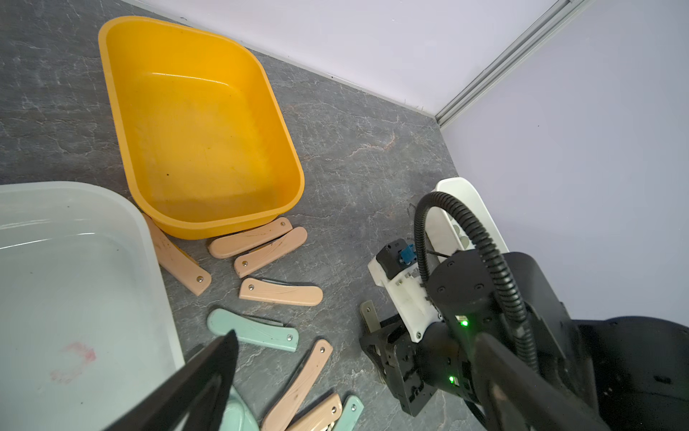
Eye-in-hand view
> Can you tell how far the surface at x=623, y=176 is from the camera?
48.1 cm
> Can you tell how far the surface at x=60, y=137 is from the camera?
24.2 cm
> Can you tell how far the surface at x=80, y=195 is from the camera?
18.9 cm
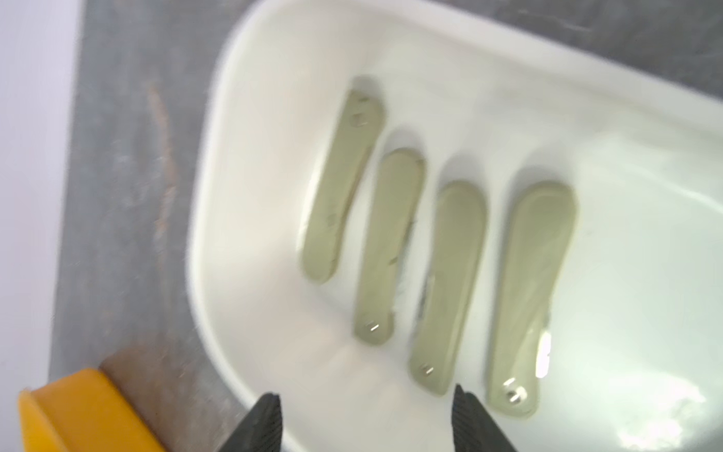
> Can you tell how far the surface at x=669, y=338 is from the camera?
12.6 cm
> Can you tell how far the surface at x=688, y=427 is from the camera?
12.9 cm
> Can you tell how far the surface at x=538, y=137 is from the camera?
13.2 cm
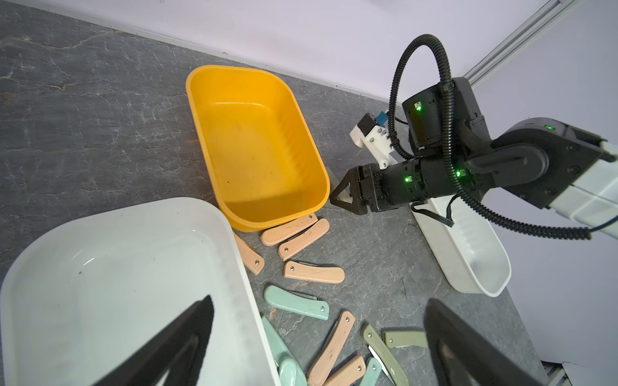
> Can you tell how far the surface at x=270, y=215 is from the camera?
33.6 cm
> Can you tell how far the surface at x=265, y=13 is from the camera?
41.5 cm
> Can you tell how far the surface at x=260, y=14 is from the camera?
41.4 cm
